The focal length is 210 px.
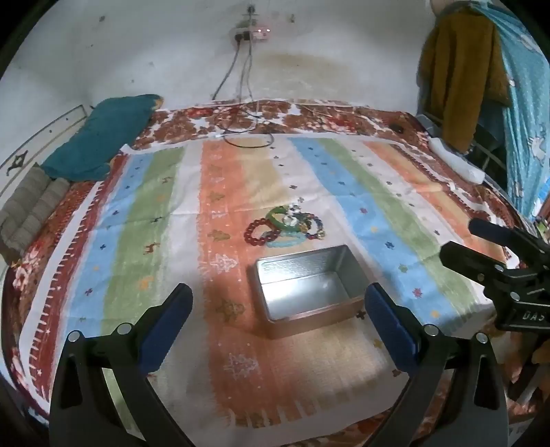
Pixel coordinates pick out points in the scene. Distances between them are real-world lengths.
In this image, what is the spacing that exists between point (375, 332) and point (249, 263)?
23.2 centimetres

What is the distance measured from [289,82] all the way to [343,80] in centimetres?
32.3

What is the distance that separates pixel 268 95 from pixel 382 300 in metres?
1.15

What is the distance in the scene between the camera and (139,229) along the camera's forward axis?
38.1cm

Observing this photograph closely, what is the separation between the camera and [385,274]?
34.7 cm

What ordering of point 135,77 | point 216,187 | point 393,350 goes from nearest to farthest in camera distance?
point 393,350 → point 216,187 → point 135,77

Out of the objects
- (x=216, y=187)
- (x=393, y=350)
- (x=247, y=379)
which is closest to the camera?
(x=393, y=350)

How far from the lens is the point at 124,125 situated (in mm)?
636

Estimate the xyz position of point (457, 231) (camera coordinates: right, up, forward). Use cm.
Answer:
(52.3, -1.2, 45.7)

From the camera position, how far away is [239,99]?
3.108 feet

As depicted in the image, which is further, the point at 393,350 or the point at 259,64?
the point at 259,64

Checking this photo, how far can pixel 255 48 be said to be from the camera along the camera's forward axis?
76.6 cm

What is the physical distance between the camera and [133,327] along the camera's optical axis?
6.3 centimetres

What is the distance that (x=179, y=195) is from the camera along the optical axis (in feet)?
1.53

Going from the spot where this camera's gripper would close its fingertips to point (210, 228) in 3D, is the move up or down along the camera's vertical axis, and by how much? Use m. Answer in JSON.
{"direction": "up", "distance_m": 0.033}

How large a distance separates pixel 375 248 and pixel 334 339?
21.0cm

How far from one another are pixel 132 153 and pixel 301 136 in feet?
2.23

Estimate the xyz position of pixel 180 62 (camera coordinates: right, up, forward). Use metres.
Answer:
(-0.487, 0.815, 0.727)

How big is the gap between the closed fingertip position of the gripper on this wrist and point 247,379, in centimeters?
17.6

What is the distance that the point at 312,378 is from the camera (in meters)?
0.21

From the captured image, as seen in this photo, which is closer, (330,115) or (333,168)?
(333,168)

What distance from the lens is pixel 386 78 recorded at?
953 millimetres

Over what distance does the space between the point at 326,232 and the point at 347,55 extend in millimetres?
1094

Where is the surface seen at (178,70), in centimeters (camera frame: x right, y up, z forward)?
(-50.0, 78.4, 75.6)

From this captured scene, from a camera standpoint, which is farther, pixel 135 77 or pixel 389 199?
pixel 135 77

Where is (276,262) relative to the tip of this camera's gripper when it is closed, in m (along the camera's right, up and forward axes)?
(-0.002, -0.015, 0.163)

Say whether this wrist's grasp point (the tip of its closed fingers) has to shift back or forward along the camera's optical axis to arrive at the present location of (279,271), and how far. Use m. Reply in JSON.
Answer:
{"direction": "forward", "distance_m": 0.176}
